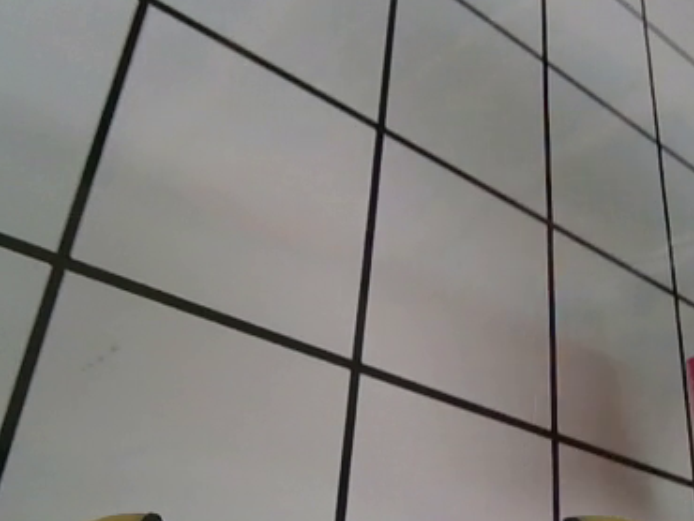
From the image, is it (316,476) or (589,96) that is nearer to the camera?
(316,476)

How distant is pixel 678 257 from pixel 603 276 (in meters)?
0.078

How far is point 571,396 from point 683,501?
0.082 meters

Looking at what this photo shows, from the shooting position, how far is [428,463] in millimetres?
251

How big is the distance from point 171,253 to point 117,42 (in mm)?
71

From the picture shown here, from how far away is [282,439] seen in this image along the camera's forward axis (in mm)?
221

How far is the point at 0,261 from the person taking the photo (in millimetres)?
191

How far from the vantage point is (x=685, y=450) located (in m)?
0.347

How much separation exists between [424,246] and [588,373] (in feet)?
0.326

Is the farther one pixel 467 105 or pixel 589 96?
pixel 589 96

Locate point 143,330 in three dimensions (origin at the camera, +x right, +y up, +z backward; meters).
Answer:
(-0.057, -0.020, -0.207)

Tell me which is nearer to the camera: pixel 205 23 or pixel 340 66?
pixel 205 23

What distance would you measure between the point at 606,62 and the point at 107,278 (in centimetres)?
33.6

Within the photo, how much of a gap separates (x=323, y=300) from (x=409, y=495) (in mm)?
70

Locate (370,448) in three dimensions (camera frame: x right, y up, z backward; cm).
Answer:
(0.8, -6.1, -24.0)

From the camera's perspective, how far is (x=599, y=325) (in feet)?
1.112

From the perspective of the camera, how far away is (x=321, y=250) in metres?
0.255

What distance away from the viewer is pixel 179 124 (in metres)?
0.238

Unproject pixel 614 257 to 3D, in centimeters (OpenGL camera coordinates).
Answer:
(13.2, 0.1, -36.6)

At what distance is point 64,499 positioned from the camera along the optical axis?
0.590 feet

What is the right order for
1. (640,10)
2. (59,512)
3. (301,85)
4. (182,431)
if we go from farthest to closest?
(640,10) > (301,85) > (182,431) > (59,512)

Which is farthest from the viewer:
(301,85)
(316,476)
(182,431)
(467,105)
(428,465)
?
(467,105)

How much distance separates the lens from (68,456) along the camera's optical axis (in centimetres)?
18.4
